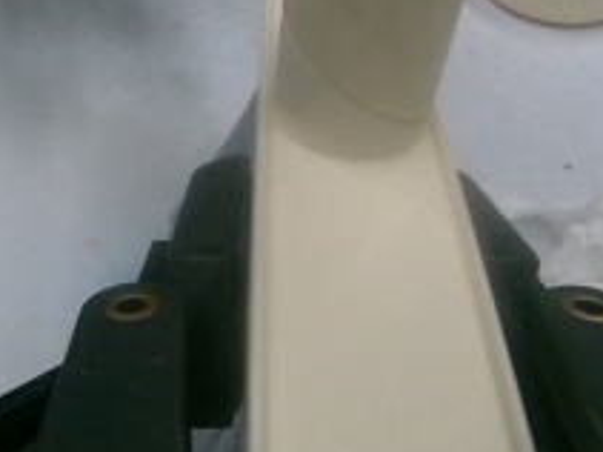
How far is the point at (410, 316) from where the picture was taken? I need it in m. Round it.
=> 0.08 m
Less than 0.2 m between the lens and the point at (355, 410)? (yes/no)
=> yes
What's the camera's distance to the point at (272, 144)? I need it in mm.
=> 95 mm
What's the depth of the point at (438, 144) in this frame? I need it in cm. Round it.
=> 10 cm
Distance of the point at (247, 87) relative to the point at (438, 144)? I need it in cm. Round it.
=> 14 cm
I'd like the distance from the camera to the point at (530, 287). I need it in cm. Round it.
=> 8 cm
